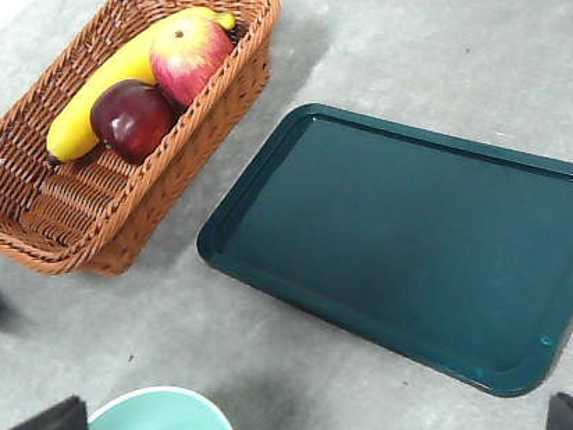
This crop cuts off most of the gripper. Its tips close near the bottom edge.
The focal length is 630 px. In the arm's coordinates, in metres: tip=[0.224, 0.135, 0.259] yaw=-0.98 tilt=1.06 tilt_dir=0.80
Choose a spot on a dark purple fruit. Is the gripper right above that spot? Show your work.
Dark purple fruit: pixel (132, 117)
Where the gripper would land: below the image
Error right in the image: about -0.205 m
Error up in the image: about 0.333 m
Image right, in the arm's axes = (cos(yaw), sin(yaw)) = (cos(-0.98), sin(-0.98)) = (0.557, -0.830)
Image up, in the arm's axes = (-sin(yaw), cos(yaw)) = (0.830, 0.557)
Move = error right * image right + error up * image up = -0.205 * (0.557, -0.830) + 0.333 * (0.830, 0.557) = (0.162, 0.356) m
New position = tip + move = (0.224, 0.135) + (0.162, 0.356) = (0.386, 0.491) m
Length of the move = sqrt(0.162^2 + 0.356^2) = 0.391 m
Lined up (within 0.02 m)? 0.391 >= 0.02, so no
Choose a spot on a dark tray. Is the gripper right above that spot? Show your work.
Dark tray: pixel (417, 245)
Where the gripper would land: below the image
Error right in the image: about -0.008 m
Error up in the image: about 0.210 m
Image right, in the arm's axes = (cos(yaw), sin(yaw)) = (cos(-0.98), sin(-0.98)) = (0.557, -0.830)
Image up, in the arm's axes = (-sin(yaw), cos(yaw)) = (0.830, 0.557)
Move = error right * image right + error up * image up = -0.008 * (0.557, -0.830) + 0.210 * (0.830, 0.557) = (0.170, 0.124) m
New position = tip + move = (0.224, 0.135) + (0.170, 0.124) = (0.394, 0.259) m
Length of the move = sqrt(0.170^2 + 0.124^2) = 0.210 m
Lined up (within 0.02 m)? 0.210 >= 0.02, so no
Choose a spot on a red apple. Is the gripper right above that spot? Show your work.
Red apple: pixel (188, 57)
Where the gripper would land: below the image
Error right in the image: about -0.157 m
Error up in the image: about 0.373 m
Image right, in the arm's axes = (cos(yaw), sin(yaw)) = (cos(-0.98), sin(-0.98)) = (0.557, -0.830)
Image up, in the arm's axes = (-sin(yaw), cos(yaw)) = (0.830, 0.557)
Move = error right * image right + error up * image up = -0.157 * (0.557, -0.830) + 0.373 * (0.830, 0.557) = (0.222, 0.338) m
New position = tip + move = (0.224, 0.135) + (0.222, 0.338) = (0.446, 0.473) m
Length of the move = sqrt(0.222^2 + 0.338^2) = 0.404 m
Lined up (within 0.02 m)? 0.404 >= 0.02, so no
